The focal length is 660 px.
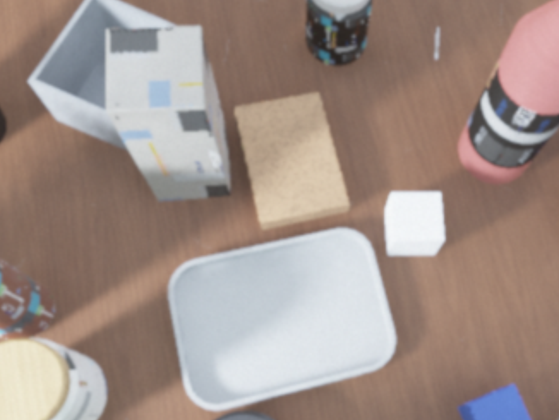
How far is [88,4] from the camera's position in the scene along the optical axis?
2.146 feet

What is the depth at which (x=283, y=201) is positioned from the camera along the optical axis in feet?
2.078

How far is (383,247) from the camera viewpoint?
2.087 ft

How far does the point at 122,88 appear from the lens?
0.501 m

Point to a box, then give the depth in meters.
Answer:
(168, 110), 0.497 meters

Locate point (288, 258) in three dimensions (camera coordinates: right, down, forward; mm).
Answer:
(11, 46, 633)

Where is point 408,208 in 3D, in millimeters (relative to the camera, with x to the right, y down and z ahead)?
(120, -2, 600)

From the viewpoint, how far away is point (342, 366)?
0.596 m

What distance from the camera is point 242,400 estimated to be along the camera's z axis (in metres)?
0.577

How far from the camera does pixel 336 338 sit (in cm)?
60.5

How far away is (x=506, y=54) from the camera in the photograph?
50.8 centimetres

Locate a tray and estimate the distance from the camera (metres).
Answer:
(280,318), 0.614 metres
